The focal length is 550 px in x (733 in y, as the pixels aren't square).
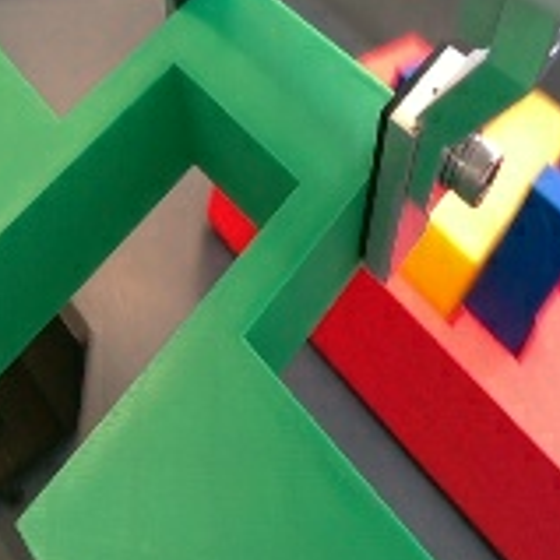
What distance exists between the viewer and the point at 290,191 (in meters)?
0.125

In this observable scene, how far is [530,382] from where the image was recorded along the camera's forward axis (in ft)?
0.836

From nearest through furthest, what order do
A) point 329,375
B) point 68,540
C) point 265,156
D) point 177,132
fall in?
point 68,540
point 265,156
point 177,132
point 329,375

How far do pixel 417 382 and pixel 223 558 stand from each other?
182 millimetres

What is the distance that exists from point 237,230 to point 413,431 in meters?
0.123

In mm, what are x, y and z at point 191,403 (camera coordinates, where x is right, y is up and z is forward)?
(-17, -17, 103)

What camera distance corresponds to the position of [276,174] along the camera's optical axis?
0.126 meters

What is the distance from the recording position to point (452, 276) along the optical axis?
9.93 inches

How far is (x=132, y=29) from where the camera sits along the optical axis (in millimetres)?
414

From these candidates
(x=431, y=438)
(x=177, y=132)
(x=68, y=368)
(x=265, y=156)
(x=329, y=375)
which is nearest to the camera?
(x=265, y=156)

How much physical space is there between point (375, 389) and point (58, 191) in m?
0.192

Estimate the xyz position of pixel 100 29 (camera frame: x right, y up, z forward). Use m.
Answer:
(-0.133, 0.139, 0.399)

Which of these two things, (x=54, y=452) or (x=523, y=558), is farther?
(x=523, y=558)

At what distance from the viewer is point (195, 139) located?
0.480 feet

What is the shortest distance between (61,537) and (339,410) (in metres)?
0.198

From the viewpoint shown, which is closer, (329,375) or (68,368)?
(68,368)

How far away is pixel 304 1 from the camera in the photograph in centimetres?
55.5

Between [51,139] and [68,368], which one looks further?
[68,368]

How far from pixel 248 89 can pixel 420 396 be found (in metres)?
0.169

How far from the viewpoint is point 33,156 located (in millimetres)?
125

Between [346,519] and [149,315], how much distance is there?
0.637ft

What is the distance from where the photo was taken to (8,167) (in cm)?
12.4

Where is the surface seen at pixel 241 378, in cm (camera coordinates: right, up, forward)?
(-0.7, -1.4, 10.4)
